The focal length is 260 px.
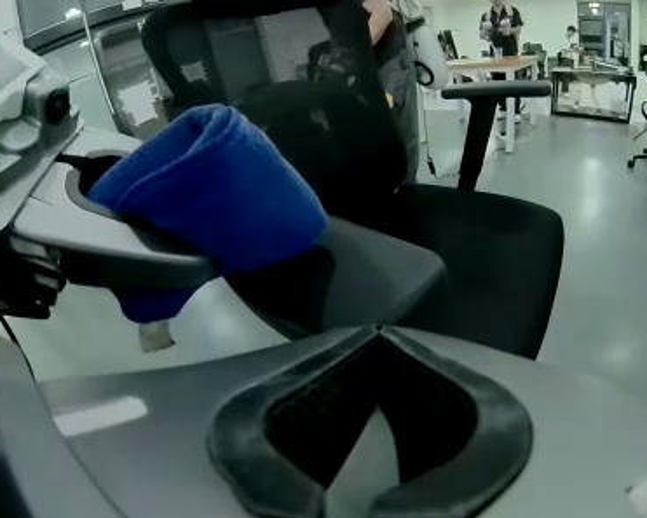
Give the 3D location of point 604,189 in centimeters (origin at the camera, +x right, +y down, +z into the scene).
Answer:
(175.2, -34.2, 105.5)

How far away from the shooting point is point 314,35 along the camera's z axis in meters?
0.454

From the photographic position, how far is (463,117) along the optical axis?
8.977ft

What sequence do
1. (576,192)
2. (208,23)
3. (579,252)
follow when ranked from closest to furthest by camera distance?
(208,23), (579,252), (576,192)

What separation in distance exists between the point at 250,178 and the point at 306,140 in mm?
456

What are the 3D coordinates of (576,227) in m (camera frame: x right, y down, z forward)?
(1.296, -0.094, 0.990)

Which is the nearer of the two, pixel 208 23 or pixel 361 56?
pixel 208 23

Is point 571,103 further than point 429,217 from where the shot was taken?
Yes

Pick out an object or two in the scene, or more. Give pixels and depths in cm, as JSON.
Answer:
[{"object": "person", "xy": [501, 25], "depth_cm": 163.3}, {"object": "cloth", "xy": [199, 196], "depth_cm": 11.0}]

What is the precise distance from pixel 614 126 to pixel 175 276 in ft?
11.827

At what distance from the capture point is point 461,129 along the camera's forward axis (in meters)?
2.412

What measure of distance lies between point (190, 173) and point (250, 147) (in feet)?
0.088

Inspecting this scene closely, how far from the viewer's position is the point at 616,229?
85.9 centimetres

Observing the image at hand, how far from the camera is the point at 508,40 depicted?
1.709 meters

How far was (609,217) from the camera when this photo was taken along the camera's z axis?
92.3 centimetres

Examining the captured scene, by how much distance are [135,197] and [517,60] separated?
107.35 inches

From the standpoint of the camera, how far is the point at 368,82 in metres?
0.543

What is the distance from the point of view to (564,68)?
172.5cm
